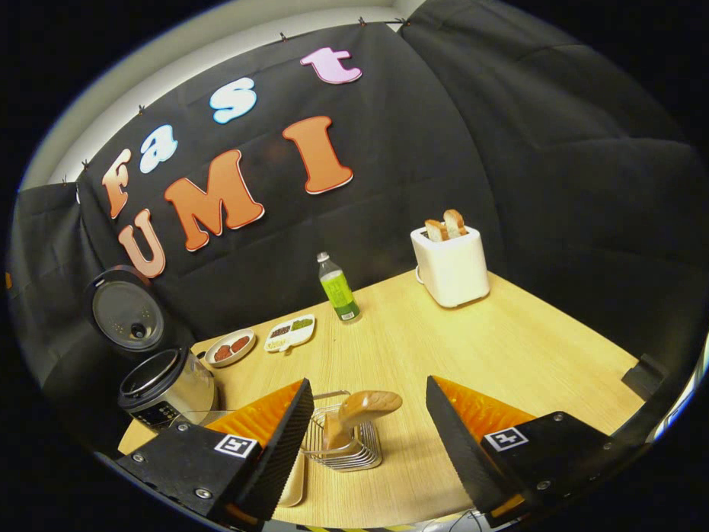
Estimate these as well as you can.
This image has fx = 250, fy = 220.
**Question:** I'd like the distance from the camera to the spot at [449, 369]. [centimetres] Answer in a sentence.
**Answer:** The range from the camera to the spot at [449, 369] is 32.1 centimeters.

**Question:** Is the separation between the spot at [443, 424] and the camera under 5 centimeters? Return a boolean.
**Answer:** false

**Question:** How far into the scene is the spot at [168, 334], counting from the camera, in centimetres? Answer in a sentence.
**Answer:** The z-distance from the camera to the spot at [168, 334] is 43.3 centimeters.

